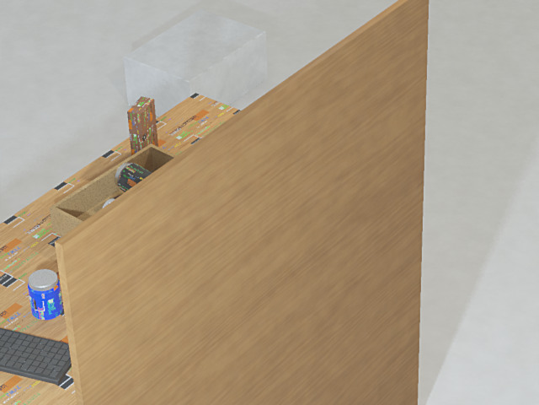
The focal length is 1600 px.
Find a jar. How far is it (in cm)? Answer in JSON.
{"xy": [45, 294], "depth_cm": 383.8}
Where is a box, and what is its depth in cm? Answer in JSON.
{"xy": [142, 124], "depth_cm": 434.7}
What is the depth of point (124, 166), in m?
4.24
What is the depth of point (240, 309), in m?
3.79
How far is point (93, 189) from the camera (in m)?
4.24
